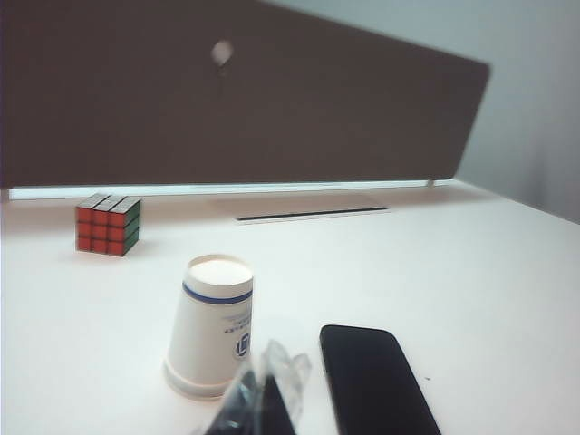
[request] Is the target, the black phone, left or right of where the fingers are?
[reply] Right!
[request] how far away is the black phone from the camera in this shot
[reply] Somewhere near 35.0 centimetres.
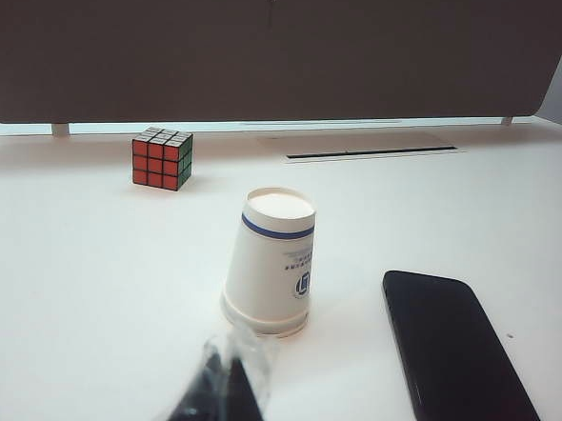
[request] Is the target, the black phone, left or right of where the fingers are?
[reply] Right!
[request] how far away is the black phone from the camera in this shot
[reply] Somewhere near 30.2 centimetres.
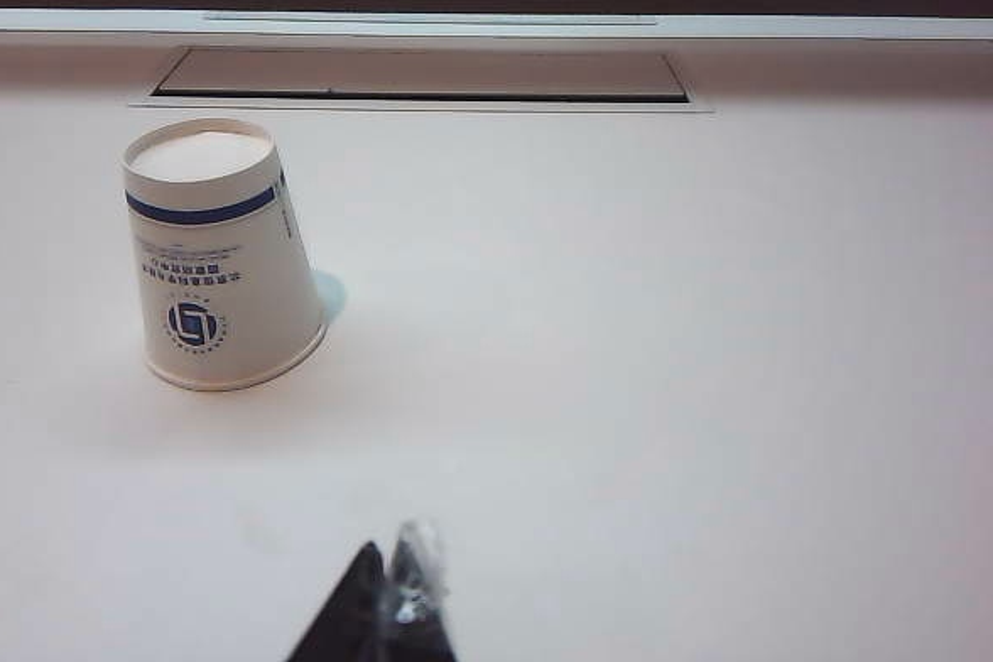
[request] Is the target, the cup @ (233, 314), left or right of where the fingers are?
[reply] Left!
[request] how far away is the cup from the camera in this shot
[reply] Somewhere near 28.9 centimetres.
